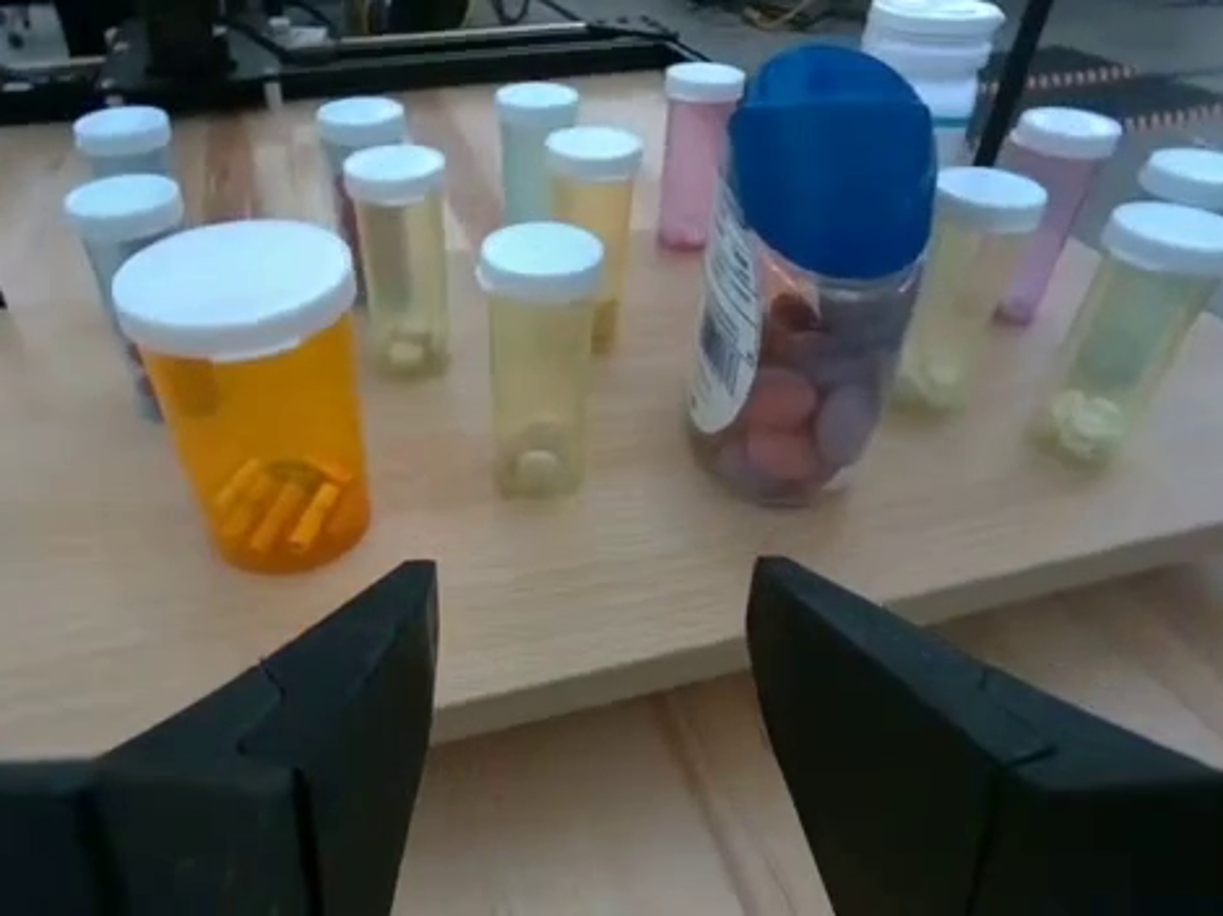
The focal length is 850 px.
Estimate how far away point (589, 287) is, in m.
0.18
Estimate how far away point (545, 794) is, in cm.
19.8
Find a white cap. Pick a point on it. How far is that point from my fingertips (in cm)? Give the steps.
Where the fingertips would meet: at (599, 595), depth ≈ 10.9 cm
White cap: at (238, 287), depth ≈ 16.1 cm
Forward = object depth - fingertip depth = 16.1 - 10.9 = 5.2 cm
Right of the fingertips ≈ -6.3 cm
Down from the fingertips ≈ -4.9 cm
Total distance = √(forward² + right² + down²) = √(5.2² + (-6.3)² + (-4.9)²) = 9.5 cm
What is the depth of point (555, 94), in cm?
27.7
